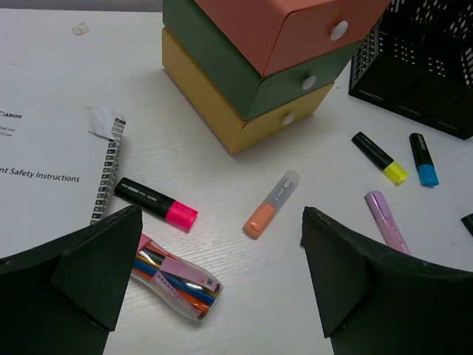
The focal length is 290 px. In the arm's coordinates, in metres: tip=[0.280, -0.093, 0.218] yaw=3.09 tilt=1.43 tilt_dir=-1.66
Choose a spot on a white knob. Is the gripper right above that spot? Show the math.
White knob: at (341, 29)
Going straight down, the gripper lands at: (186, 280)
Offset right in the picture ≈ 0.126 m
Offset up in the picture ≈ 0.229 m
Picture right, in the arm's axes = (cos(yaw), sin(yaw)) = (cos(3.09), sin(3.09)) = (-0.999, 0.052)
Picture up, in the arm's axes = (-sin(yaw), cos(yaw)) = (-0.052, -0.999)
Move = offset right · picture right + offset up · picture up = 0.126 · (-0.999, 0.052) + 0.229 · (-0.052, -0.999) = (-0.138, -0.222) m
New position = tip + move = (0.280, -0.093) + (-0.138, -0.222) = (0.142, -0.315) m
Length of the move = √((-0.138)² + (-0.222)²) = 0.261 m
Lined up (within 0.02 m)? 0.261 ≥ 0.02, so no
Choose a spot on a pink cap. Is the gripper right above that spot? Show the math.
Pink cap: at (181, 214)
Going straight down, the gripper lands at: (186, 280)
Offset right in the picture ≈ -0.010 m
Offset up in the picture ≈ 0.082 m
Picture right, in the arm's axes = (cos(yaw), sin(yaw)) = (cos(3.09), sin(3.09)) = (-0.999, 0.052)
Picture up, in the arm's axes = (-sin(yaw), cos(yaw)) = (-0.052, -0.999)
Move = offset right · picture right + offset up · picture up = -0.010 · (-0.999, 0.052) + 0.082 · (-0.052, -0.999) = (0.006, -0.082) m
New position = tip + move = (0.280, -0.093) + (0.006, -0.082) = (0.286, -0.175) m
Length of the move = √(0.006² + (-0.082)²) = 0.082 m
Lined up (within 0.02 m)? 0.082 ≥ 0.02, so no
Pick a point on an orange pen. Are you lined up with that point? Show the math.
Orange pen: at (255, 225)
Going straight down, the gripper lands at: (186, 280)
Offset right in the picture ≈ 0.082 m
Offset up in the picture ≈ 0.076 m
Picture right, in the arm's axes = (cos(yaw), sin(yaw)) = (cos(3.09), sin(3.09)) = (-0.999, 0.052)
Picture up, in the arm's axes = (-sin(yaw), cos(yaw)) = (-0.052, -0.999)
Move = offset right · picture right + offset up · picture up = 0.082 · (-0.999, 0.052) + 0.076 · (-0.052, -0.999) = (-0.086, -0.072) m
New position = tip + move = (0.280, -0.093) + (-0.086, -0.072) = (0.194, -0.165) m
Length of the move = √((-0.086)² + (-0.072)²) = 0.112 m
Lined up (within 0.02 m)? 0.112 ≥ 0.02, so no
